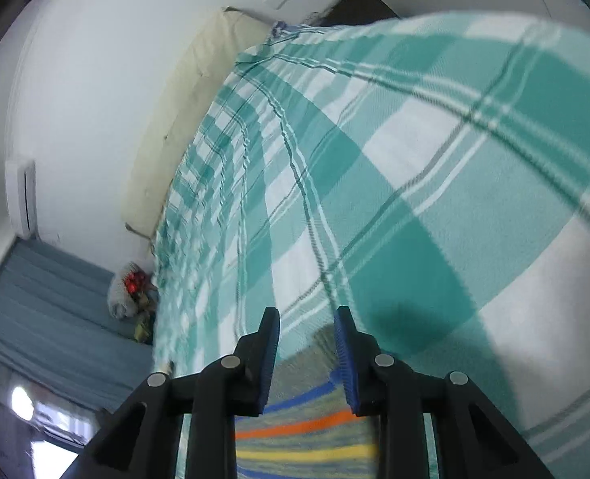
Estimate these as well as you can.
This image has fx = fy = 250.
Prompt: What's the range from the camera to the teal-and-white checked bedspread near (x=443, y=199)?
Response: Around 138 mm

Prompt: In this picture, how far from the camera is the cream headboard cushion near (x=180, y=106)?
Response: Around 1155 mm

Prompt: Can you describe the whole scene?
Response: The view is tilted and shows a large surface covered in checked fabric, which looks like a bed, beside a pale wall. Two black gripper fingers reach in from the bottom, with a piece of striped cloth beyond them. Grey folded fabric like a curtain hangs at the left.

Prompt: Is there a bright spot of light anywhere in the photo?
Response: Yes, there is a bright glare near the lower left edge.

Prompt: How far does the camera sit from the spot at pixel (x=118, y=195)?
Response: Around 1545 mm

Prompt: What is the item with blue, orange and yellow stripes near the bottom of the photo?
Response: It is a piece of greyish fabric, possibly a garment.

